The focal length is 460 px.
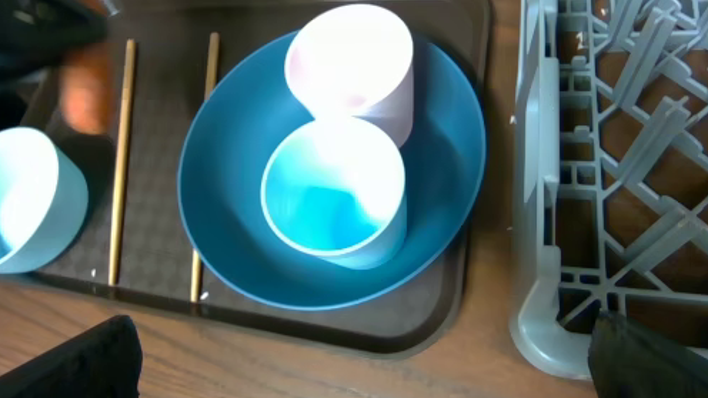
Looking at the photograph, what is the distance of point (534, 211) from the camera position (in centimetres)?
20.3

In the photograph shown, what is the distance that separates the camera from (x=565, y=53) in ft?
1.047

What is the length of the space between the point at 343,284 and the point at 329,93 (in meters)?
0.116

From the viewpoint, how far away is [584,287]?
10.09 inches

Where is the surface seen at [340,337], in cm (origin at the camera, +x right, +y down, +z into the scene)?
(-0.8, 8.6, 29.3)

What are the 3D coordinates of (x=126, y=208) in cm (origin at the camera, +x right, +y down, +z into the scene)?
(-18.2, 0.8, 37.0)

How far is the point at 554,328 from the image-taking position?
228mm

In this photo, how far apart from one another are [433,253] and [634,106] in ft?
0.534

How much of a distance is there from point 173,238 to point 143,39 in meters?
0.216

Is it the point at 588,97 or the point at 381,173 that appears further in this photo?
the point at 588,97

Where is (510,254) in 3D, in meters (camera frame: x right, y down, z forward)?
(0.097, 0.034, 0.287)

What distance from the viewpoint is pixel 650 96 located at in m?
0.296

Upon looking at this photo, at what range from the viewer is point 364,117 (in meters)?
0.252

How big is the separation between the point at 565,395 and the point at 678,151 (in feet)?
0.525

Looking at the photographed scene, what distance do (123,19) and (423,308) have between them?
1.341 ft

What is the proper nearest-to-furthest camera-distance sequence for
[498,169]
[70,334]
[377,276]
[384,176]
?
[384,176], [377,276], [498,169], [70,334]

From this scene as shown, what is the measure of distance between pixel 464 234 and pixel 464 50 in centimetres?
14.5

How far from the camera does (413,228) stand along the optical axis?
30.1cm

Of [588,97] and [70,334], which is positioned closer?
[588,97]

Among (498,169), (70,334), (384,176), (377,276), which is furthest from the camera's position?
(70,334)

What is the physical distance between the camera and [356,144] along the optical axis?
250 millimetres

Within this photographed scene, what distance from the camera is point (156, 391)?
312 mm

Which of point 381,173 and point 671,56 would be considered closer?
point 381,173
